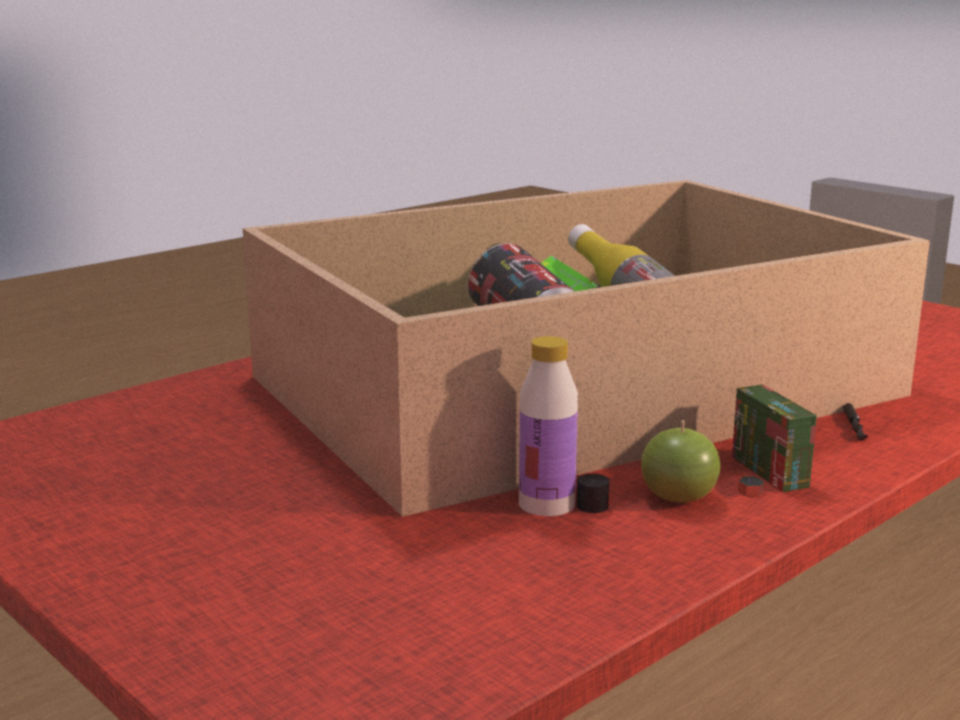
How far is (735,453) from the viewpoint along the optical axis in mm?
1097

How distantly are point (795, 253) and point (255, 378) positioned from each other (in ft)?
2.088

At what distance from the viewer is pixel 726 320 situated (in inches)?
43.34

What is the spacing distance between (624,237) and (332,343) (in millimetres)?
552

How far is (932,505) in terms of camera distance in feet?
10.312

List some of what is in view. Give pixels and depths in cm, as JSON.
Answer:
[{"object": "bottle", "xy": [548, 431], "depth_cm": 96.4}]

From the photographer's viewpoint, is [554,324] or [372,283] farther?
[372,283]

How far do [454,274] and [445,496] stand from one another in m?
0.449

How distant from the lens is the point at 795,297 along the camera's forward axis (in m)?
1.135

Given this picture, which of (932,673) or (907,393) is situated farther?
(932,673)

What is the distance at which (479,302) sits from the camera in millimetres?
1167

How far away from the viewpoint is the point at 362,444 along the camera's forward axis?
1045 mm

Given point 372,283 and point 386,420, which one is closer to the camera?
point 386,420

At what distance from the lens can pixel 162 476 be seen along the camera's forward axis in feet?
3.497

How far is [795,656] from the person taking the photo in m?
2.465

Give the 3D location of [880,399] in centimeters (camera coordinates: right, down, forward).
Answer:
(42.3, 4.2, 123.7)

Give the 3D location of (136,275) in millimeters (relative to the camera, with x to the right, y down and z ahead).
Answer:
(-1596, -393, 5448)

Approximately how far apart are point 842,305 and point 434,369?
45.4 centimetres
